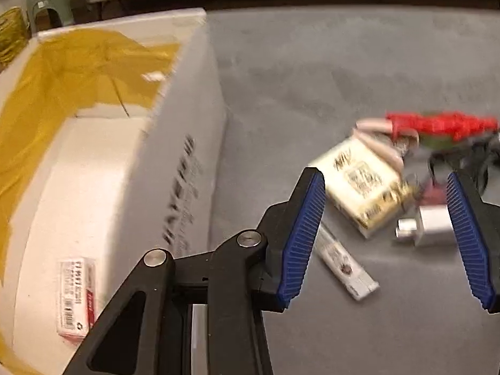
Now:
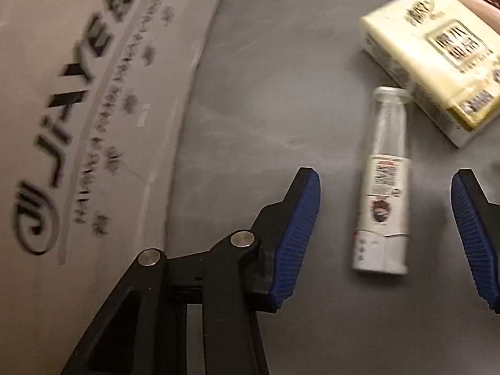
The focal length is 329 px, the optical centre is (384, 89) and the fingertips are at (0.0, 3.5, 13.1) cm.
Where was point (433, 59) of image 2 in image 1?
[348, 190]
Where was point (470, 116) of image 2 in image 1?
[367, 222]
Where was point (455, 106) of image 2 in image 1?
[359, 217]
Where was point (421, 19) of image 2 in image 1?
[342, 164]
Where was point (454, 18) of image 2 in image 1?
[362, 161]
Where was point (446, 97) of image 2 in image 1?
[354, 212]
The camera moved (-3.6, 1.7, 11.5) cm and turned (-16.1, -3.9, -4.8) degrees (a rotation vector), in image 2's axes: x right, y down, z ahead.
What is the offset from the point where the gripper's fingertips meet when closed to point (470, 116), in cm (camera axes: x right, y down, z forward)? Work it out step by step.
Same point in image 1: (367, 222)
Lens distortion: small
Without the rotation = (367, 222) rotated by (16.1, 3.9, 4.8) degrees = (383, 122)
Disparity in x = 383 − 470 = -87 px
Pixels from centre = 383 − 384 = -1 px
Depth = (focal length × move right − pixels from centre × move ahead) ÷ disparity = (329 × (-3.6) − (-1) × 11.5) ÷ (-87) = (-1184.4 − (-11.5)) ÷ (-87) = -1172.9 ÷ (-87) = 13.5 cm
Right of the camera = (x − centre x) × depth ÷ focal length = (470 − 384) × 13.5 ÷ 329 = 3.5 cm
Down from the camera = (y − centre y) × depth ÷ focal length = (116 − 89) × 13.5 ÷ 329 = 1.1 cm
Offset = (right, down, depth) − fingertips = (3.5, 1.1, 13.5) − (0.0, 3.5, 13.1) = (3.5, -2.4, 0.4) cm
Between the fingers? no
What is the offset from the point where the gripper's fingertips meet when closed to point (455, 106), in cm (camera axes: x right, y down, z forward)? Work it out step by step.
Same point in image 1: (359, 217)
Lens distortion: small
Without the rotation = (359, 217) rotated by (16.1, 3.9, 4.8) degrees = (376, 117)
Disparity in x = 376 − 455 = -79 px
Pixels from centre = 376 − 384 = -8 px
Depth = (focal length × move right − pixels from centre × move ahead) ÷ disparity = (329 × (-3.6) − (-8) × 11.5) ÷ (-79) = (-1184.4 − (-92)) ÷ (-79) = -1092.4 ÷ (-79) = 13.8 cm
Right of the camera = (x − centre x) × depth ÷ focal length = (455 − 384) × 13.8 ÷ 329 = 3.0 cm
Down from the camera = (y − centre y) × depth ÷ focal length = (106 − 89) × 13.8 ÷ 329 = 0.7 cm
Offset = (right, down, depth) − fingertips = (3.0, 0.7, 13.8) − (0.0, 3.5, 13.1) = (3.0, -2.8, 0.7) cm
Between the fingers? no
